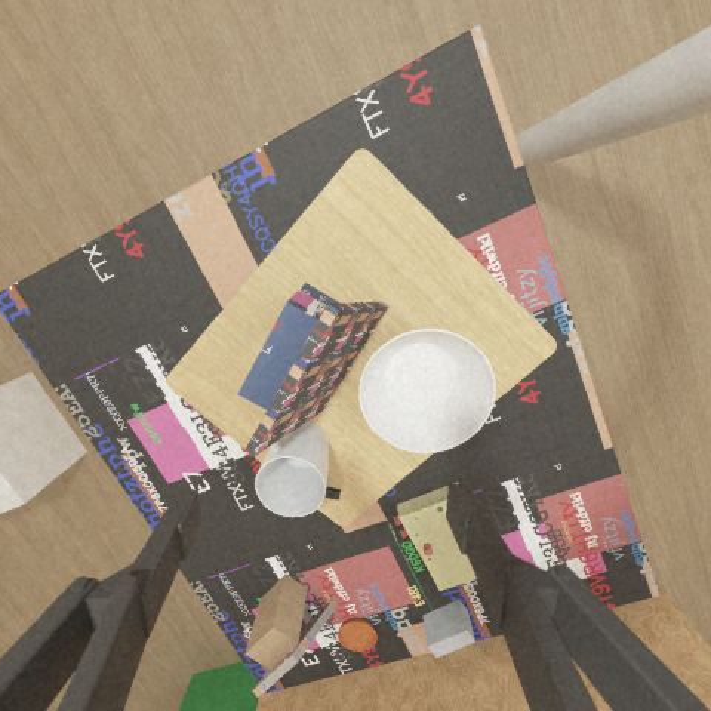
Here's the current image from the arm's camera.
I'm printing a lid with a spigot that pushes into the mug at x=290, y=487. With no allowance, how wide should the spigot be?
8.2 centimeters.
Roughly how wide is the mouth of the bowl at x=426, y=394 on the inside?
15.5 centimeters.
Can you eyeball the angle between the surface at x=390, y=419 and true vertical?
30 degrees.
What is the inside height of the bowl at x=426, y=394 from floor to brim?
5.6 centimeters.
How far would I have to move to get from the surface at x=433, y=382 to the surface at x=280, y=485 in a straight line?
24.3 centimeters.
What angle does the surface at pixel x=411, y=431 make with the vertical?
29 degrees.
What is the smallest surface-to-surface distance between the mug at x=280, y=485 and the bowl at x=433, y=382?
7.1 centimeters.
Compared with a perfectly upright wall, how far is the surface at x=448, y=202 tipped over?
90 degrees.
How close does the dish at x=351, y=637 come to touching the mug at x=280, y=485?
29.1 centimeters.
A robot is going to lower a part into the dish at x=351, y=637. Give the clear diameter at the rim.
6.2 centimeters.
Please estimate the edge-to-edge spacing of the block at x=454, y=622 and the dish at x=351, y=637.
8.1 centimeters.
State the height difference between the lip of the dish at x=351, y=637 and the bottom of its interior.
1.0 centimeters.
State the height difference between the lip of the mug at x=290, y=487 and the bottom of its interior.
9.6 centimeters.
